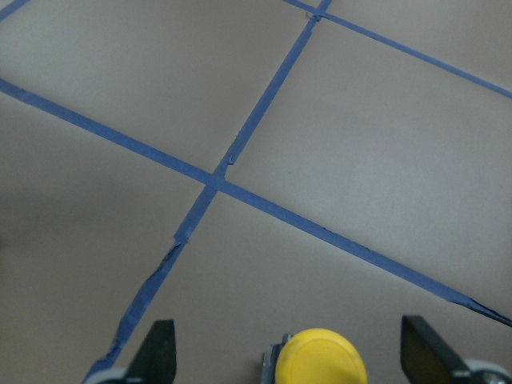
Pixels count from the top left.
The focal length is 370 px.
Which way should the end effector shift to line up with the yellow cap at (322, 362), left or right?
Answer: right
